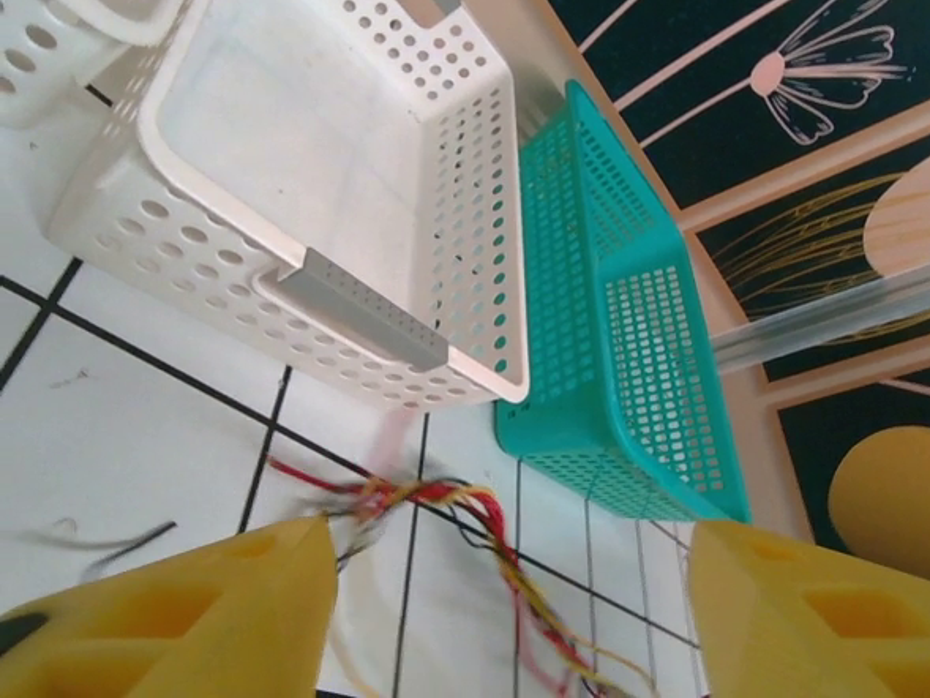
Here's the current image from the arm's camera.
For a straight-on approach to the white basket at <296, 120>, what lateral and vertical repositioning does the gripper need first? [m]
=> 0.124 to the left, 0.016 up
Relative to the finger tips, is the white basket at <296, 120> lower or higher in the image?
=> higher
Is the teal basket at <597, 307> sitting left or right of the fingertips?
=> right
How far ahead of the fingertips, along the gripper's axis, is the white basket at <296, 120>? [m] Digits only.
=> 0.311
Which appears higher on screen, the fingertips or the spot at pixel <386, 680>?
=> the fingertips
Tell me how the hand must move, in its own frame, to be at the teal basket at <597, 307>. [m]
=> 0.056 to the right, 0.091 down, 0.281 forward
